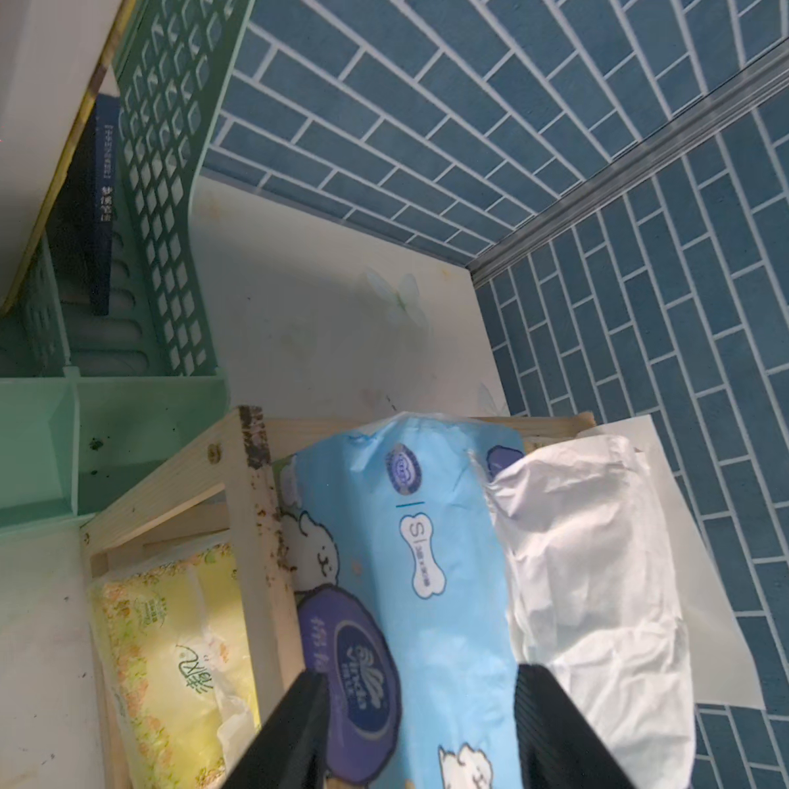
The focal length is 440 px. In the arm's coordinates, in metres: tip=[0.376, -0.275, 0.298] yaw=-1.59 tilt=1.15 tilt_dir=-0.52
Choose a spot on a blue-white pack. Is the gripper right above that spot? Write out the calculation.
Blue-white pack: at (394, 551)
Where the gripper would land: (271, 670)
Gap right in the picture ≈ 0.009 m
Gap up in the picture ≈ 0.027 m
Picture right, in the arm's axes = (cos(yaw), sin(yaw)) = (cos(-1.59), sin(-1.59)) = (-0.019, -1.000)
Picture up, in the arm's axes = (-sin(yaw), cos(yaw)) = (1.000, -0.019)
Move = gap right · picture right + gap up · picture up = 0.009 · (-0.019, -1.000) + 0.027 · (1.000, -0.019) = (0.027, -0.010) m
New position = tip + move = (0.376, -0.275) + (0.027, -0.010) = (0.403, -0.285) m
Length of the move = √(0.027² + (-0.010)²) = 0.029 m
Lined up (within 0.02 m)? 0.029 ≥ 0.02, so no
